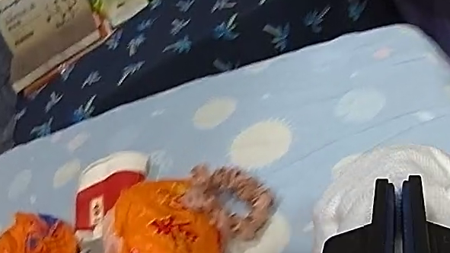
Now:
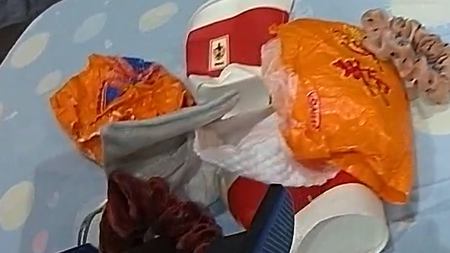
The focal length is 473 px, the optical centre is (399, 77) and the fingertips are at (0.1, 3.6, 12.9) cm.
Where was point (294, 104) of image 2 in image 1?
out of view
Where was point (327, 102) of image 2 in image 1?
out of view
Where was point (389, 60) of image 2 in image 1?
[201, 212]
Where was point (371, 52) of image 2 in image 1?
[187, 207]
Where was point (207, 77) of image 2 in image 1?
[88, 231]
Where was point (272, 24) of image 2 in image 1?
[127, 186]
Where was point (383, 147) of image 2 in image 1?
out of view
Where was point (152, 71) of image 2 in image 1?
[57, 226]
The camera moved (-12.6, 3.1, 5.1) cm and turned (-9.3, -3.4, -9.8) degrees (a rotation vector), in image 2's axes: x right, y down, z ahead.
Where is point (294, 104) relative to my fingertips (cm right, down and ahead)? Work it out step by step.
Same point in image 1: out of view, so can't triangulate
Estimated depth ≈ 21.6 cm
Right of the camera = (x - centre x) * depth / focal length = (294 - 399) * 21.6 / 473 = -4.8 cm
Down from the camera = (y - centre y) * depth / focal length = (104 - 77) * 21.6 / 473 = 1.2 cm
From the fingertips = (right, down, depth) - fingertips = (-4.8, 1.2, 21.6) - (0.1, 3.6, 12.9) = (-4.9, -2.4, 8.7) cm
If I closed now, would that point be between the fingertips? no
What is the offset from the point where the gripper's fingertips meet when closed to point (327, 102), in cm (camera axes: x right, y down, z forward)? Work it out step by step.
Same point in image 1: out of view, so can't triangulate
Estimated depth ≈ 22.1 cm
Right of the camera = (x - centre x) * depth / focal length = (327 - 399) * 22.1 / 473 = -3.4 cm
Down from the camera = (y - centre y) * depth / focal length = (102 - 77) * 22.1 / 473 = 1.2 cm
From the fingertips = (right, down, depth) - fingertips = (-3.4, 1.2, 22.1) - (0.1, 3.6, 12.9) = (-3.5, -2.4, 9.2) cm
If I closed now, would that point be between the fingertips? no
